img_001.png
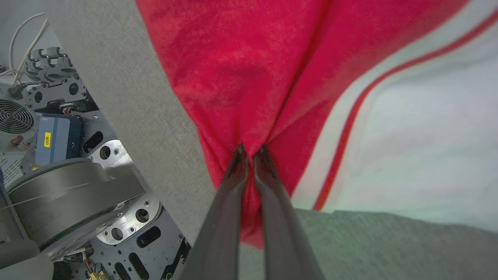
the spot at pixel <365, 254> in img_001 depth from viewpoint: 10.2 centimetres
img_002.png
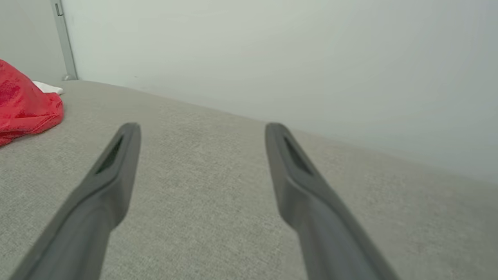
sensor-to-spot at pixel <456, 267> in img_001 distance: 9.2 centimetres
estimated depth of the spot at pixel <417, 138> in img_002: 59.1 centimetres
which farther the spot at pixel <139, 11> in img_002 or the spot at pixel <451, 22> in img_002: the spot at pixel <139, 11> in img_002
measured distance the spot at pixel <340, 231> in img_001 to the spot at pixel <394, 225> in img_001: 2.8 centimetres
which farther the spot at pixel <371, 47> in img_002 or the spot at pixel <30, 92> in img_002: the spot at pixel <371, 47> in img_002
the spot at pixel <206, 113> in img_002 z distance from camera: 50.3 centimetres
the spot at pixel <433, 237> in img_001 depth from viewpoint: 9.4 centimetres
